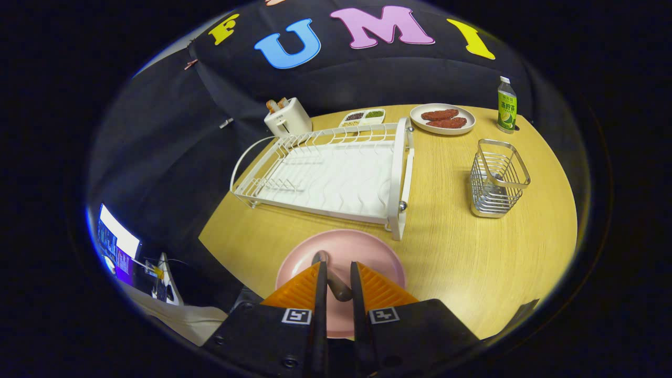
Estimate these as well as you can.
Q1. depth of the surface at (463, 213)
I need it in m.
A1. It's 0.234 meters away.

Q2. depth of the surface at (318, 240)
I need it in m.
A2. It's 0.281 meters away.

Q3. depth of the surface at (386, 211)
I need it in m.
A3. It's 0.289 meters away.

